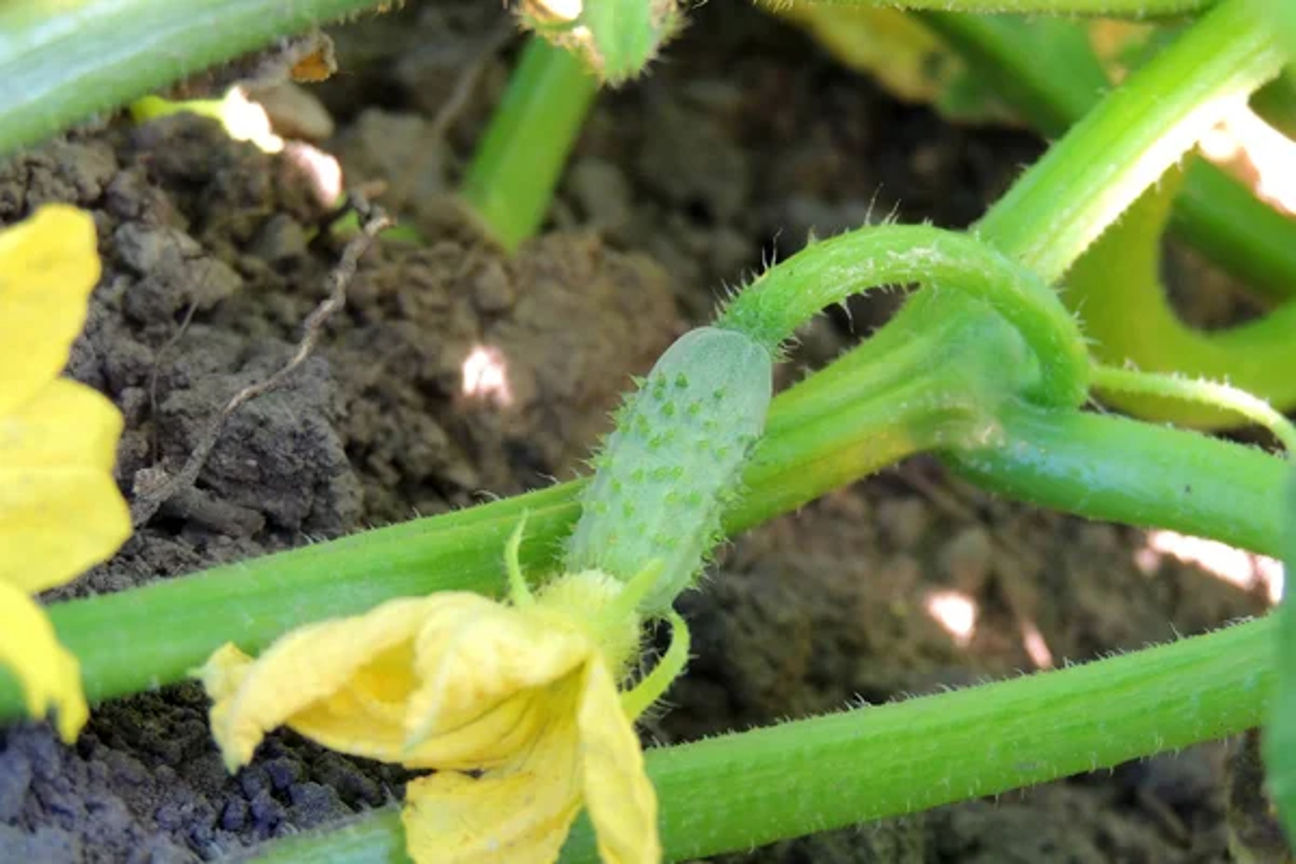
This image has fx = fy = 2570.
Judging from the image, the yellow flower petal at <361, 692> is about 0.03 meters long.
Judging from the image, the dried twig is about 0.05 meters long.
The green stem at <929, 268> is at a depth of 0.28 meters.
